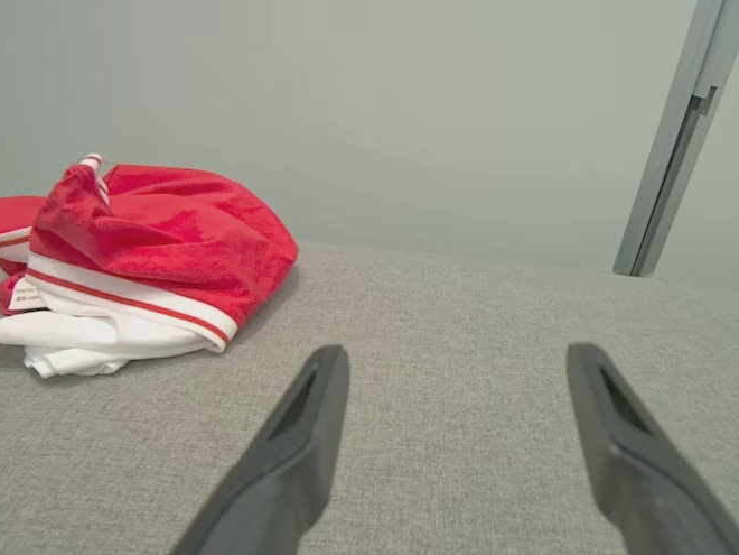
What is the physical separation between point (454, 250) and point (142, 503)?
57.5 centimetres

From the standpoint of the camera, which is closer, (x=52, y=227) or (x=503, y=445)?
(x=503, y=445)

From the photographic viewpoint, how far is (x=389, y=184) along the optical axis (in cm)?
72.4

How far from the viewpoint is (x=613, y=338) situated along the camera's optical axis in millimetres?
346

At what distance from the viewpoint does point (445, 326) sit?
0.348 m

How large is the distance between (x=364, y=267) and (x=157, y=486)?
0.730 ft

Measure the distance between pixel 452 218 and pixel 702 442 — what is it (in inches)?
19.93

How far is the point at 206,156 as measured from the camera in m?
0.736

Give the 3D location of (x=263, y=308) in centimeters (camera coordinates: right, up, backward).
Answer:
(-6.4, -2.0, -36.2)

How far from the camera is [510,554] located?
209mm

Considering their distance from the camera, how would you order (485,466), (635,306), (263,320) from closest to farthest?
(485,466) → (263,320) → (635,306)

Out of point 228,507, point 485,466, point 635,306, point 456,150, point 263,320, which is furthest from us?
point 456,150

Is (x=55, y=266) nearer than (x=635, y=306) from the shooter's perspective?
Yes

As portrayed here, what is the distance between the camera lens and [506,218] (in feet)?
2.378

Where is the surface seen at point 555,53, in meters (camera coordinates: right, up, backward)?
(0.213, 0.260, -0.620)

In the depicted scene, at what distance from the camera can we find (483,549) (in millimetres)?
211

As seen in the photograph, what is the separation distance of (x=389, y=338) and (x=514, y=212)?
440mm

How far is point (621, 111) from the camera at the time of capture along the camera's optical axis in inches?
25.18

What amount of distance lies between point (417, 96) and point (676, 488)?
2.128ft

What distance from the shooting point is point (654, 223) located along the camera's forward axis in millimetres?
713

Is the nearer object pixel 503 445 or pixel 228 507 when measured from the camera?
pixel 228 507

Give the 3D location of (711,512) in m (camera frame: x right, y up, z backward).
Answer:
(0.041, -0.029, -0.061)

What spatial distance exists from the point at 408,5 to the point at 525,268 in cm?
35.0
